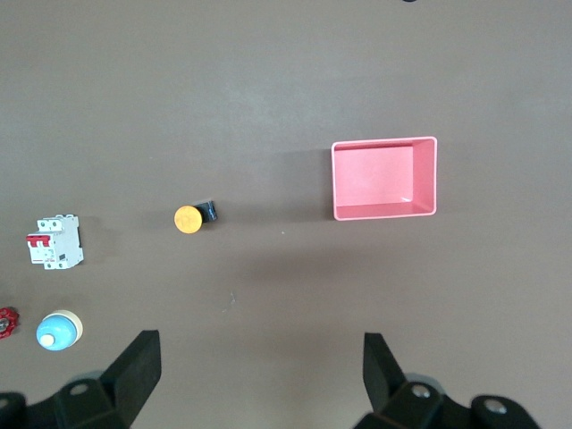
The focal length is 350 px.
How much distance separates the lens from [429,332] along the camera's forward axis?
593 mm

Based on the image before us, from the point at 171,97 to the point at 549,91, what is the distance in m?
0.576

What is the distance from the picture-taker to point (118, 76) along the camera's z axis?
1.698 feet

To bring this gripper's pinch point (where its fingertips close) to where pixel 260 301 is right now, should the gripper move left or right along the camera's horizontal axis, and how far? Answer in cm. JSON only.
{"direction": "left", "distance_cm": 3.6}

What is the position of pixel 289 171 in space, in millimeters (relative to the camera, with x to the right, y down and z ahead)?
(1, -70, 543)

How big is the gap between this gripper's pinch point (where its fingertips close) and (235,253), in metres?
0.410

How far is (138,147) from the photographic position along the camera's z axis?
536 millimetres

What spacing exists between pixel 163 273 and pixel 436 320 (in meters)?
0.469

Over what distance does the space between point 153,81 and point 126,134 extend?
9.1 cm

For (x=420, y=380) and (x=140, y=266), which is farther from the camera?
(x=420, y=380)

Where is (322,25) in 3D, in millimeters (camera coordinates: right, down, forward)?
(50, -281, 506)

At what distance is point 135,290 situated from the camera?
22.74 inches

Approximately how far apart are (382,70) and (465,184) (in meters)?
0.221

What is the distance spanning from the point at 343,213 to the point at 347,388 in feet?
1.071

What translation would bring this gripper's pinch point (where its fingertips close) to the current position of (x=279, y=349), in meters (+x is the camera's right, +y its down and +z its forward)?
(-0.005, 0.171, 0.434)

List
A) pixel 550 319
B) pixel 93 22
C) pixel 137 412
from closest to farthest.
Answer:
1. pixel 137 412
2. pixel 93 22
3. pixel 550 319

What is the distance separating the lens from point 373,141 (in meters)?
0.479

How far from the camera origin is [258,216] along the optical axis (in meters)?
0.555

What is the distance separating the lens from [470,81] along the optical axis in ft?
1.707

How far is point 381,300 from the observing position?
0.582 metres

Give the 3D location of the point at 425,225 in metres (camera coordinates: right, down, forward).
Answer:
(0.223, 0.016, 0.560)

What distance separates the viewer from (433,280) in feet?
1.890

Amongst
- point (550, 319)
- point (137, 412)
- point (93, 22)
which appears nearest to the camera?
point (137, 412)

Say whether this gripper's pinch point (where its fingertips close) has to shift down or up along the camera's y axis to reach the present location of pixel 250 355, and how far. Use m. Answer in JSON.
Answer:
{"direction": "down", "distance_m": 0.183}

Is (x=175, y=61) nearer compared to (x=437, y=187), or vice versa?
(x=175, y=61)

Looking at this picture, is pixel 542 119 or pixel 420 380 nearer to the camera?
pixel 542 119

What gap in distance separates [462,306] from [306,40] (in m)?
0.499
